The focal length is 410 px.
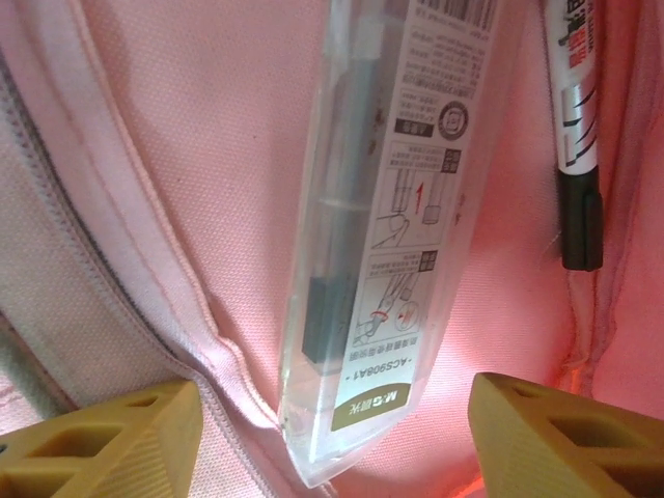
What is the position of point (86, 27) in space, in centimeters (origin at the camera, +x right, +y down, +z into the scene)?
(-3.9, -3.6, 6.5)

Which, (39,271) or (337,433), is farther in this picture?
(337,433)

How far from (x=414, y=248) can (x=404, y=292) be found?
11 mm

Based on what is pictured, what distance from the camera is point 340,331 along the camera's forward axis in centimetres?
9.0

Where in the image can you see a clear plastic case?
(400,208)

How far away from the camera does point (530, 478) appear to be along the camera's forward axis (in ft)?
0.223

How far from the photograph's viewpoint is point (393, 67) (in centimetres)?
7.3

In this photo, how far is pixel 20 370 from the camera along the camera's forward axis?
7.5 cm

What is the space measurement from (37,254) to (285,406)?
0.063m

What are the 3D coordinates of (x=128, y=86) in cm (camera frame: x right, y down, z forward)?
(-3.5, -2.9, 7.1)

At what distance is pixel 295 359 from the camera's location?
0.096 meters

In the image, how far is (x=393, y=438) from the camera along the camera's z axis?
0.137 metres

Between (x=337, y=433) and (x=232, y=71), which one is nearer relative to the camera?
(x=232, y=71)

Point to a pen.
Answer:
(575, 135)

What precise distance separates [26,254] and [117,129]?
0.028m

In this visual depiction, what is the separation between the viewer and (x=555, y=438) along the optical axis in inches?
2.49

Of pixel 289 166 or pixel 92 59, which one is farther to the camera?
pixel 289 166

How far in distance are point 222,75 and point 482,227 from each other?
86mm

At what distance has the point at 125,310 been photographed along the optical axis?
0.265 ft
